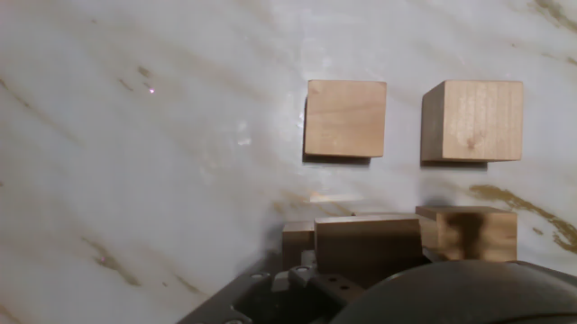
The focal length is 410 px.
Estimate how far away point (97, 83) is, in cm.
30.4
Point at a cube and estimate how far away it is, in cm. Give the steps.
Location: (345, 103)
Edge pixels: (306, 116), (384, 120)
Size in the image = √((384 − 306)² + (120 − 116)²) = 78 px
Real size ≈ 4.8 cm
Depth = focal length × real size / size in the image = 410 × 4.8 / 78 = 25.2 cm
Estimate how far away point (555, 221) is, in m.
0.292
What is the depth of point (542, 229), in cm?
29.2
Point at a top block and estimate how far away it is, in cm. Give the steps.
Location: (471, 126)
Edge pixels: (471, 81), (471, 160)
Size in the image = 160 − 81 = 79 px
Real size ≈ 4.8 cm
Depth = focal length × real size / size in the image = 410 × 4.8 / 79 = 24.9 cm
